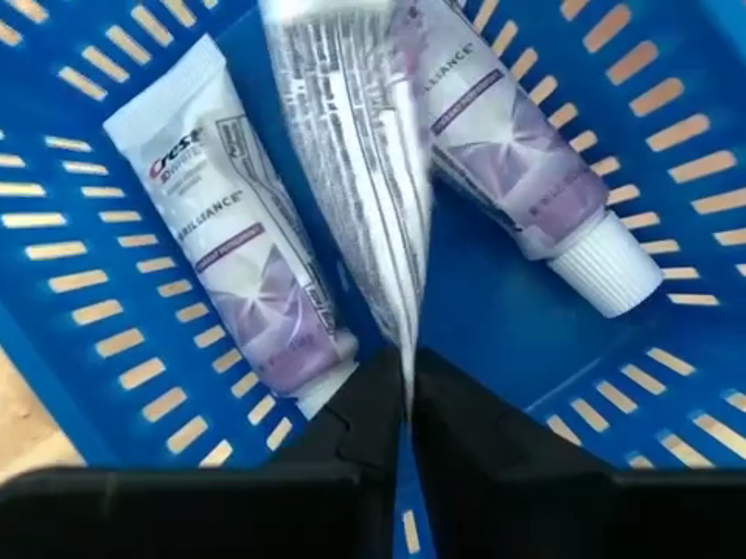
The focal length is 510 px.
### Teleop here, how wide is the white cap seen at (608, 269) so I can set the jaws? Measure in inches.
0.6 in.

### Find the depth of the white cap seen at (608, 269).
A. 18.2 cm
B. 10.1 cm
B. 10.1 cm

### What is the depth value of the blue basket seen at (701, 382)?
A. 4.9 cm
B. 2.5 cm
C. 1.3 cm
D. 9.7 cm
D. 9.7 cm

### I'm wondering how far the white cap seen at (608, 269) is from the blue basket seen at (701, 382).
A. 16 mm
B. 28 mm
B. 28 mm

